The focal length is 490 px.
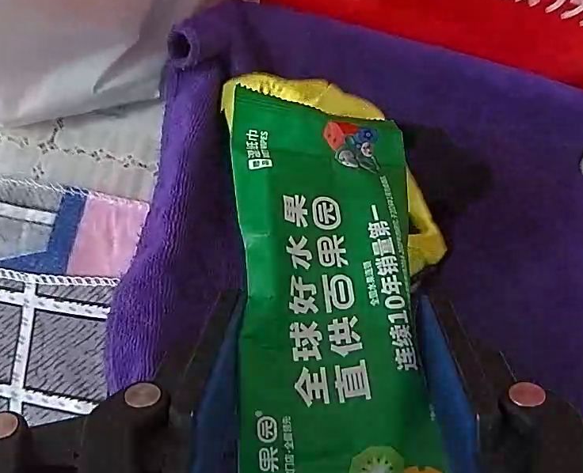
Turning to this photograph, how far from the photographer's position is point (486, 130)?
0.24 meters

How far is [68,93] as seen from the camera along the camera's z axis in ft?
0.60

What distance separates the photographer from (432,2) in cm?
19.9

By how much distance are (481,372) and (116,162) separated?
18.0 cm

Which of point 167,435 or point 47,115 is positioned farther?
point 47,115

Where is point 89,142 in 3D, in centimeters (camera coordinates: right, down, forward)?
(-9.4, -4.1, 21.0)

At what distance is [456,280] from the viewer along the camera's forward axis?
0.693ft

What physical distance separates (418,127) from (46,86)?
0.566 feet

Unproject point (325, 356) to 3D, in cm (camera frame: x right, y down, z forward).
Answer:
(0.7, 2.7, 10.9)

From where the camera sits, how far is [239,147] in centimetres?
12.6

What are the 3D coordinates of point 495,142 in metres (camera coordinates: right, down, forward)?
(0.108, -0.049, 0.240)

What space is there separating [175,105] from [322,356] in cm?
12.7

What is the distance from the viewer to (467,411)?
7.5 cm

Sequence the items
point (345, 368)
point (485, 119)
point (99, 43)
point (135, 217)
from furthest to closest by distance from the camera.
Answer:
point (485, 119) → point (135, 217) → point (99, 43) → point (345, 368)

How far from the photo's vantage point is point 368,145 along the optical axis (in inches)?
5.26

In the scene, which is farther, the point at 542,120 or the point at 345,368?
the point at 542,120

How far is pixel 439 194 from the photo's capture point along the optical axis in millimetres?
209

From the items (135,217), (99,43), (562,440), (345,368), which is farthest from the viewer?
(135,217)

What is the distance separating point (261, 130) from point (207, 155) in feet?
0.20

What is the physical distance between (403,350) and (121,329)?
92mm

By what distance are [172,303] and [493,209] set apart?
16.0 cm

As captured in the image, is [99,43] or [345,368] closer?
[345,368]

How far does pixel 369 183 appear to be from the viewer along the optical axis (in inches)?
5.04
